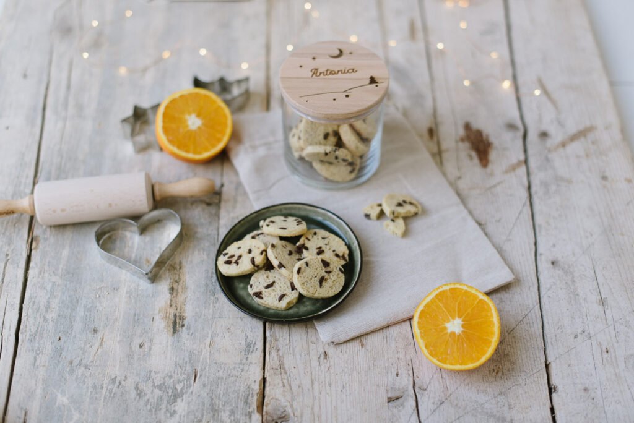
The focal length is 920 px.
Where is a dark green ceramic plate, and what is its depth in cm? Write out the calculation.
Position in the image: (304, 302)
Edge pixels: (222, 292), (355, 235)
Size in the image = √((355 − 222)² + (292 − 235)²) = 145 px
True size ≈ 13.8 cm
Depth = focal length × true size / size in the image = 920 × 13.8 / 145 = 87.6 cm
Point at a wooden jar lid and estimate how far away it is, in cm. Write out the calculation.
Position in the image: (334, 80)
Edge pixels: (280, 80), (389, 80)
Size in the image = 389 − 280 = 109 px
True size ≈ 10.6 cm
Depth = focal length × true size / size in the image = 920 × 10.6 / 109 = 89.5 cm
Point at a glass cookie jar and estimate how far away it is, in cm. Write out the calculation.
Position in the image: (333, 113)
Edge pixels: (332, 188), (334, 41)
Size in the image = √((334 − 332)² + (188 − 41)²) = 147 px
True size ≈ 14.6 cm
Depth = focal length × true size / size in the image = 920 × 14.6 / 147 = 91.4 cm
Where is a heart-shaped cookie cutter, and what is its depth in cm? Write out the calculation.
Position in the image: (139, 231)
Edge pixels: (99, 249), (182, 233)
Size in the image = √((182 − 99)² + (249 − 233)²) = 85 px
True size ≈ 8.4 cm
Depth = focal length × true size / size in the image = 920 × 8.4 / 85 = 90.9 cm
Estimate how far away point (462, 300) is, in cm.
83.2
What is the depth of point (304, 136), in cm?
91.7
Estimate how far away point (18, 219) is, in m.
0.930
